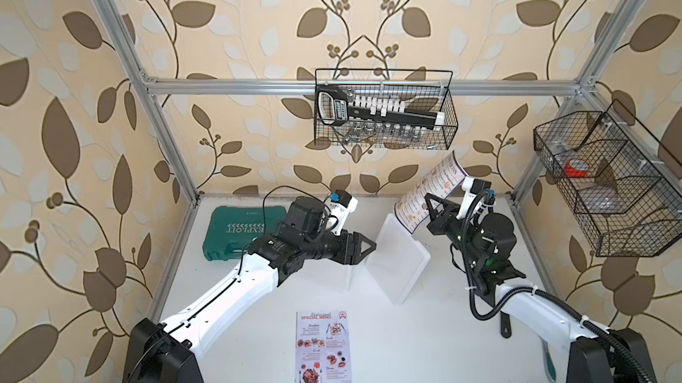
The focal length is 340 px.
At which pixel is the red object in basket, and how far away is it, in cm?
(574, 167), 82.0 cm
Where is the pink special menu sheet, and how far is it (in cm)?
(322, 349), 88.1 cm
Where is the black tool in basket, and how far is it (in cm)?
(334, 107), 86.9 cm
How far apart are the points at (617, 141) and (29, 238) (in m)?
1.24
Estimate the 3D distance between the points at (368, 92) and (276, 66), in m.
0.26
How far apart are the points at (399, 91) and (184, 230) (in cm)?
84.6
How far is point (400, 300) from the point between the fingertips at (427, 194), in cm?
30.8
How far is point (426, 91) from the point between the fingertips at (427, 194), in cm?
31.9
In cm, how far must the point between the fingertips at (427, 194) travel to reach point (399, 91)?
32.2
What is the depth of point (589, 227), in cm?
66.1
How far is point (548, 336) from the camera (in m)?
0.52
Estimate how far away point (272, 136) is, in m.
1.07
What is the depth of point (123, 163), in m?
0.88
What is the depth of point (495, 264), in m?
0.67
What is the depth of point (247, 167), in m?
1.18
